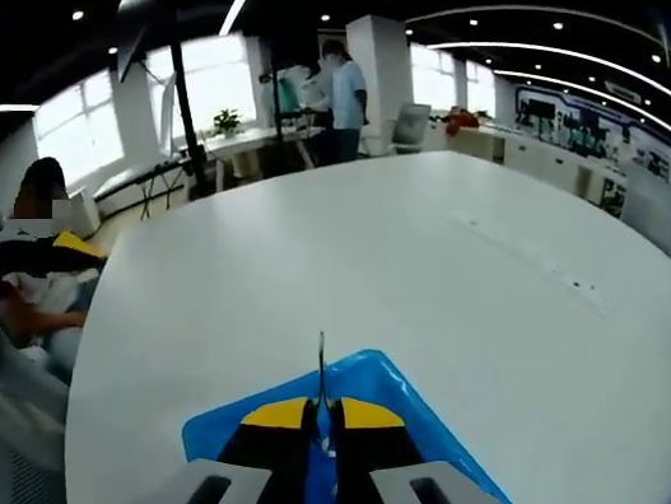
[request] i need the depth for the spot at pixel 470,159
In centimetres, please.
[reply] 84.2 centimetres
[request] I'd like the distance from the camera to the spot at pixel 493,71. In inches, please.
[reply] 175.7 inches
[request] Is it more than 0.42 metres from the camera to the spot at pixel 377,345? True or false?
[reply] false
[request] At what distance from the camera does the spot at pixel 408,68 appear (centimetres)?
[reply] 306.3 centimetres
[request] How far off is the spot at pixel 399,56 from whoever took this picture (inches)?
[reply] 114.5 inches
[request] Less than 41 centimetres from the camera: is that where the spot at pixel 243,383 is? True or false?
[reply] true
